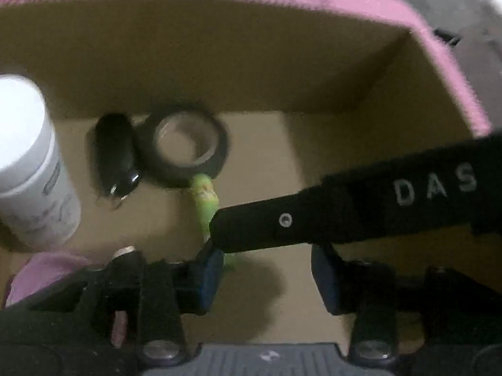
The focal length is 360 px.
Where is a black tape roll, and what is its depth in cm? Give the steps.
Location: (194, 121)
Endpoints: (141, 157), (226, 130)
Size in pixels = √((226 − 141)² + (157 − 130)²) = 89 px
Actual size ≈ 6.6 cm
Depth = focal length × actual size ÷ size in pixels = 360 × 6.6 ÷ 89 = 26.7 cm
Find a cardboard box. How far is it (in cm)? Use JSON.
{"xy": [314, 94], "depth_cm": 30.2}
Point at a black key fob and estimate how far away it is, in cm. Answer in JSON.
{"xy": [119, 170], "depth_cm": 22.8}
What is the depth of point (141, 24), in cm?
19.7
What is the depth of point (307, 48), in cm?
25.4
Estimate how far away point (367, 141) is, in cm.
32.3
